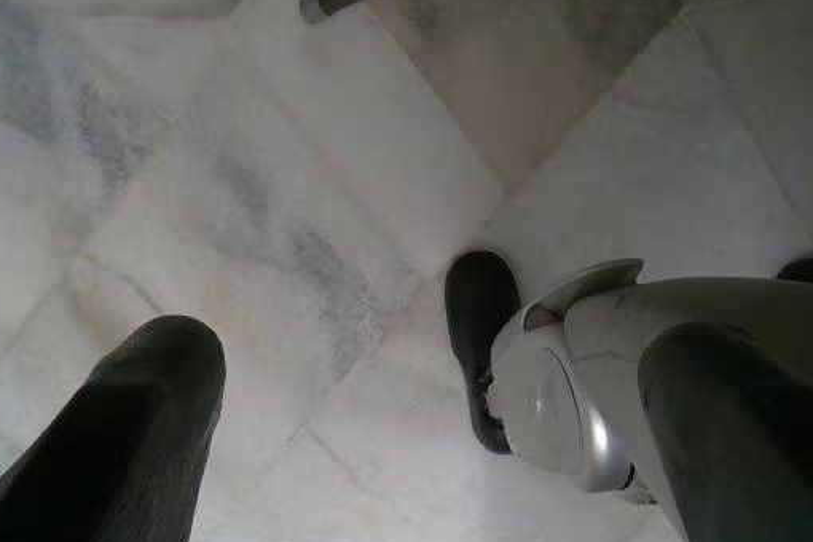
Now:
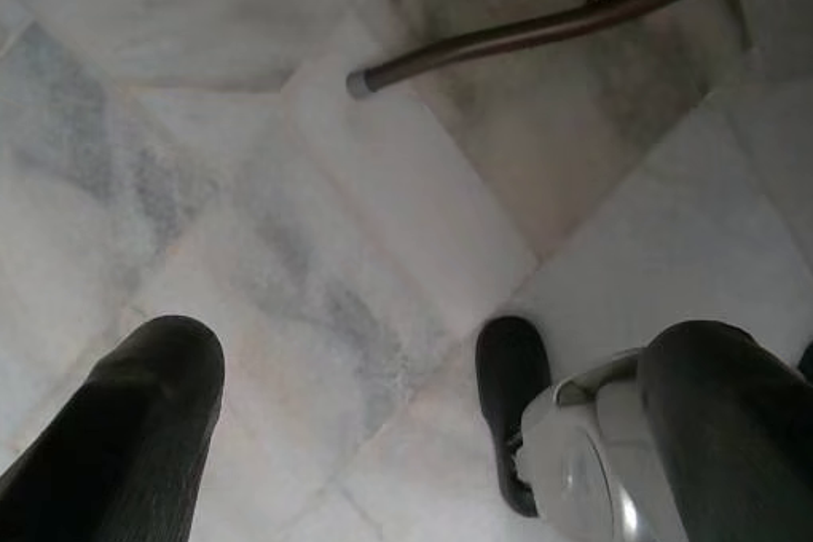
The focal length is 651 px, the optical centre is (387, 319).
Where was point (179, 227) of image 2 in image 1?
[129, 168]
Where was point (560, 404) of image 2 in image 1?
[527, 327]
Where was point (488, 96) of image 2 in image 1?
[451, 17]
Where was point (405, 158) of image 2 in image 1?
[365, 87]
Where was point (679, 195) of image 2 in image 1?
[651, 119]
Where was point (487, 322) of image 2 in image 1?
[455, 258]
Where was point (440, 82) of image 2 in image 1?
[400, 3]
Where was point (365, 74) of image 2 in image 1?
out of view
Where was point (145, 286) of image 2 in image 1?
[97, 232]
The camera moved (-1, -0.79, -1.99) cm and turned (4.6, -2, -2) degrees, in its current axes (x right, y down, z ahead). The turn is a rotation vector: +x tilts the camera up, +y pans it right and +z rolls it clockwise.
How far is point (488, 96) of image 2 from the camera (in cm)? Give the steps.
Same point in image 1: (451, 17)
Lens distortion: small
Corrected for the turn = (451, 17) rotated by (-4.6, 2, 2) degrees = (481, 80)
Disparity in y = 80 - 96 = -16 px
Pixels from centre = 80 - 319 = -239 px
Depth = (focal length * move down - pixels from centre * move ahead) / disparity = (651 * (-0.79) - (-239) * (-1.99)) / (-16) = (-514.29 - 475.61) / (-16) = -989.9 / (-16) = 61.9 cm
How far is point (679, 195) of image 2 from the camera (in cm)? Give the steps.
Same point in image 1: (651, 119)
Lens distortion: small
Corrected for the turn = (651, 119) rotated by (-4.6, 2, 2) degrees = (678, 182)
Disparity in y = 182 - 195 = -13 px
Pixels from centre = 182 - 319 = -137 px
Depth = (focal length * move down - pixels from centre * move ahead) / disparity = (651 * (-0.79) - (-137) * (-1.99)) / (-13) = (-514.29 - 272.63) / (-13) = -786.92 / (-13) = 60.5 cm
